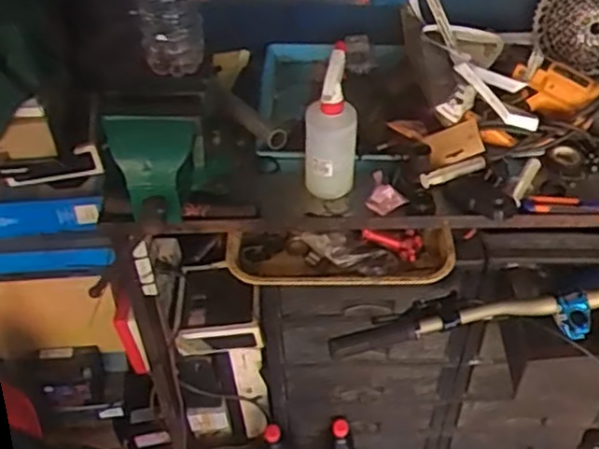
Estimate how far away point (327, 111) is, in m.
0.942
